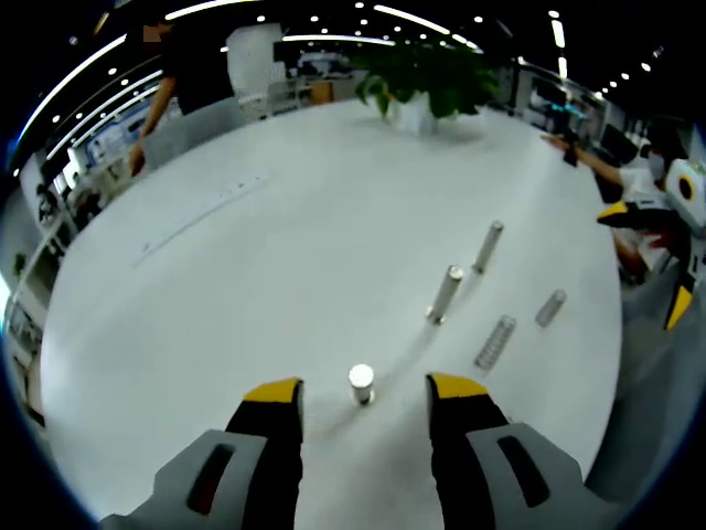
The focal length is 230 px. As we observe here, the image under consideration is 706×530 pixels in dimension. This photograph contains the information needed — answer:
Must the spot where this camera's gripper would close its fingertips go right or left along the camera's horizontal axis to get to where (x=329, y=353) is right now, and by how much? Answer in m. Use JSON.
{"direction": "left", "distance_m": 0.026}

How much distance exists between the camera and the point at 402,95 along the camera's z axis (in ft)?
1.483

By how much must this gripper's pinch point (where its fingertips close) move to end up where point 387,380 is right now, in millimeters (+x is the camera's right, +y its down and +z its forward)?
(17, 20, 38)

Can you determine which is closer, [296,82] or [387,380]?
[387,380]

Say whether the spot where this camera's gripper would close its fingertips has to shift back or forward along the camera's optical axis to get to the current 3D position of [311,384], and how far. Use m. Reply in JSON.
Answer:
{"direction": "forward", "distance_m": 0.036}

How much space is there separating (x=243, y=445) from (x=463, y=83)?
0.653 meters

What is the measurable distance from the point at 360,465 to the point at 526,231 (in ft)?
1.084

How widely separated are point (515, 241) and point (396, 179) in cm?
19.9

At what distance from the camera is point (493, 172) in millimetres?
381

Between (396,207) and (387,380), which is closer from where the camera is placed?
(387,380)

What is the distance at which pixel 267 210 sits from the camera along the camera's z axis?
296 millimetres

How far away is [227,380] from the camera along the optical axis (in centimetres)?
14.9

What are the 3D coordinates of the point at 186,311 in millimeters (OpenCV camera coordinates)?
(-176, 42, 190)

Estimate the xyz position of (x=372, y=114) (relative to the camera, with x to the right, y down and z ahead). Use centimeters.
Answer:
(4.6, -55.6, 69.9)

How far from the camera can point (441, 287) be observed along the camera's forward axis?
0.154 metres

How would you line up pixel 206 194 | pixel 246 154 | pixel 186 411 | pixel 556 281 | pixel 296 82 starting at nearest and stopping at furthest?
pixel 186 411 → pixel 556 281 → pixel 206 194 → pixel 246 154 → pixel 296 82

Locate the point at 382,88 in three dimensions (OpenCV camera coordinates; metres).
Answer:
(0.059, -0.466, 0.467)

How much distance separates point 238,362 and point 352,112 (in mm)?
892

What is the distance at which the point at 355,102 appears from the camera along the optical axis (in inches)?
36.73

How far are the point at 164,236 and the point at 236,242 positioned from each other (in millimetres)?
164

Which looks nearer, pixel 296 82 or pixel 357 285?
pixel 357 285

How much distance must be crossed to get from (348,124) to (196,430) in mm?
739

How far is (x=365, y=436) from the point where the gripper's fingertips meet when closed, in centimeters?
5.2

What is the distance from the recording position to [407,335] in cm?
17.7

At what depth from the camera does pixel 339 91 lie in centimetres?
331.1

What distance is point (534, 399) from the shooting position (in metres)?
0.128

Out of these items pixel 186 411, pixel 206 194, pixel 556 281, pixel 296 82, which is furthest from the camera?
pixel 296 82
